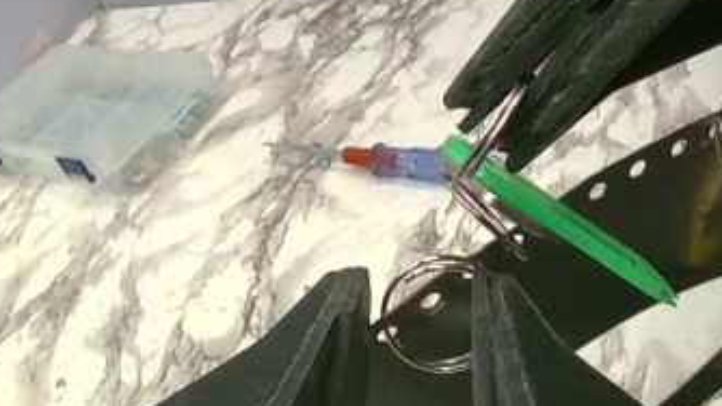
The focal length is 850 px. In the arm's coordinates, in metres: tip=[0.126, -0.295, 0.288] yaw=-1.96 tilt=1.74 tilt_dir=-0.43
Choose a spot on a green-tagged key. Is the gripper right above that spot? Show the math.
Green-tagged key: pixel (511, 186)
Going straight down, the gripper lands: below the image
Offset right in the image ≈ 0.020 m
Offset up in the image ≈ 0.006 m
Image right, in the arm's axes = (cos(yaw), sin(yaw)) = (cos(-1.96), sin(-1.96)) = (-0.379, -0.925)
Image up, in the arm's axes = (-sin(yaw), cos(yaw)) = (0.925, -0.379)
Move = offset right · image right + offset up · image up = 0.020 · (-0.379, -0.925) + 0.006 · (0.925, -0.379) = (-0.002, -0.021) m
New position = tip + move = (0.126, -0.295) + (-0.002, -0.021) = (0.124, -0.316) m
Distance to move = √((-0.002)² + (-0.021)²) = 0.021 m
Lined up (within 0.02 m)? 0.021 ≥ 0.02, so no
